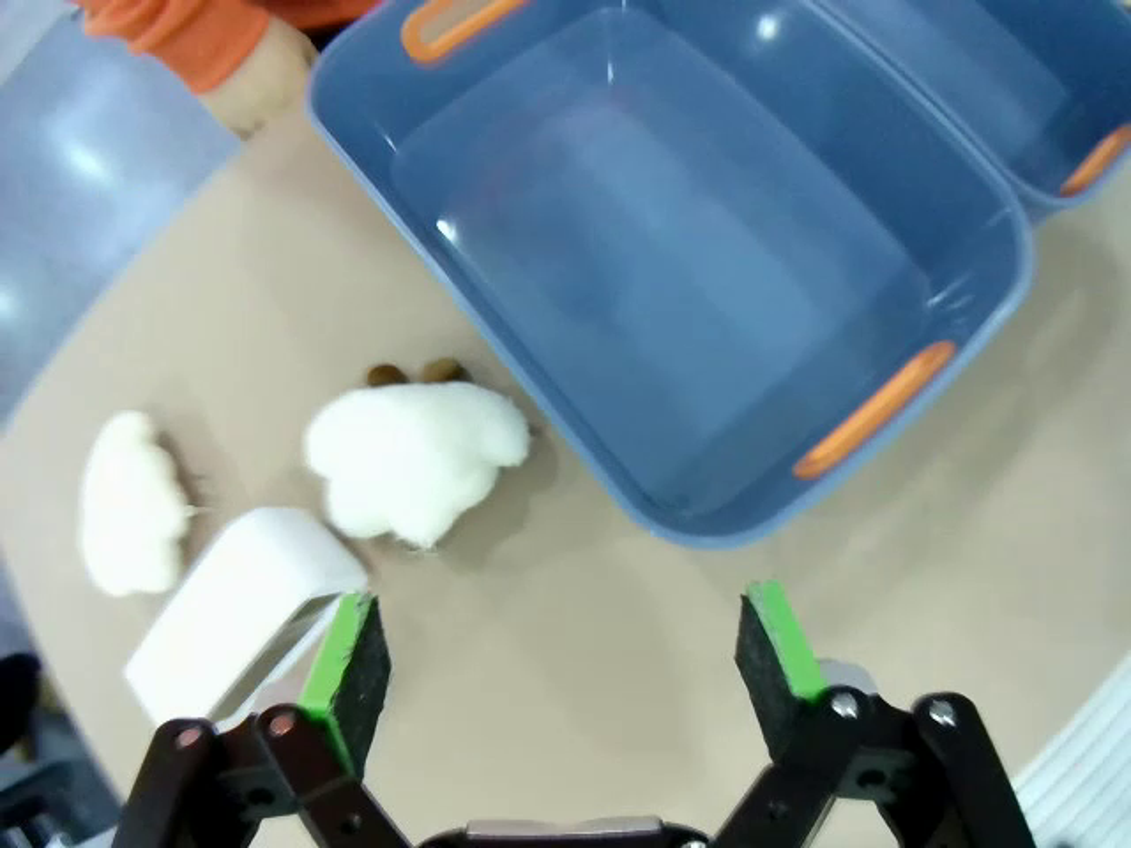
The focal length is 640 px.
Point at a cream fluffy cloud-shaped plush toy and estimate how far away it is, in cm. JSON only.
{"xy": [410, 454], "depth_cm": 27.6}
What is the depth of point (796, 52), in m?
0.248
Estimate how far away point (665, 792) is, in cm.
28.6
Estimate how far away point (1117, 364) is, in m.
0.273
